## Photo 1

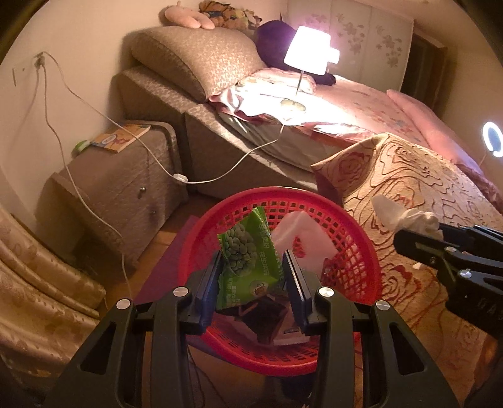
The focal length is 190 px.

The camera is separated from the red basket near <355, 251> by 20.6 centimetres.
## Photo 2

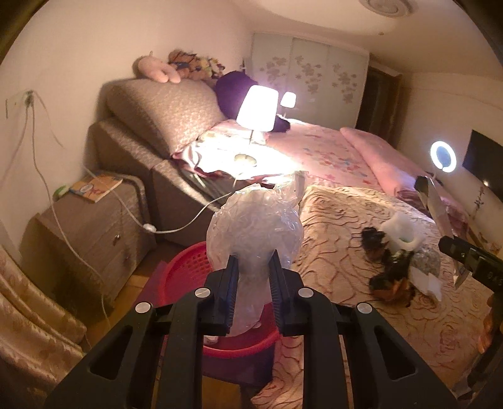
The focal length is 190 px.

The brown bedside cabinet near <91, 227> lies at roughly 50.8 centimetres from the camera.
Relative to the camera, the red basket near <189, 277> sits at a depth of 31.5 centimetres.
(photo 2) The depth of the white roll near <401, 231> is 26.0 centimetres.
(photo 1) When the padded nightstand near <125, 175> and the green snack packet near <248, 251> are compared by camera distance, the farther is the padded nightstand.
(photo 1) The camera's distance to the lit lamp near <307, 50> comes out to 49.5 centimetres.
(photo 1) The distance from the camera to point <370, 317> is 6.1 centimetres.
